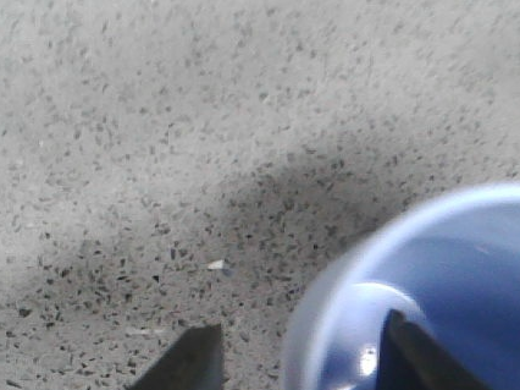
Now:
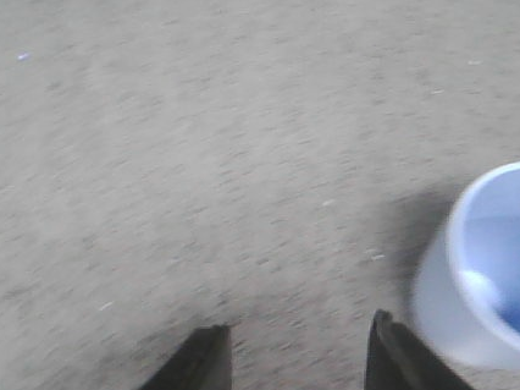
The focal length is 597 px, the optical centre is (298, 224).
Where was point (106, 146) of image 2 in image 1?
out of view
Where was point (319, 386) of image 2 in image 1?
out of view
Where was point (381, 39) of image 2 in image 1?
out of view
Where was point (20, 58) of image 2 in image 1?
out of view
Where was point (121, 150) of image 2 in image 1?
out of view
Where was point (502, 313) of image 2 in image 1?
hidden
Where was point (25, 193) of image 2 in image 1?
out of view
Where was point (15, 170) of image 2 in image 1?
out of view
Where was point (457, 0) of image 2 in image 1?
out of view
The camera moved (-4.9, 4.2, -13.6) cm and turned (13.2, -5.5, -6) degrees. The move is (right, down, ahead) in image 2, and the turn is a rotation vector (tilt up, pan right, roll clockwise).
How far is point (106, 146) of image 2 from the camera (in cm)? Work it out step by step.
Match in image 1: out of view, so can't triangulate
Estimated depth ≈ 34.1 cm
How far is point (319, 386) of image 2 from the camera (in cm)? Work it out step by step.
Match in image 1: out of view, so can't triangulate
Estimated depth ≈ 30.4 cm
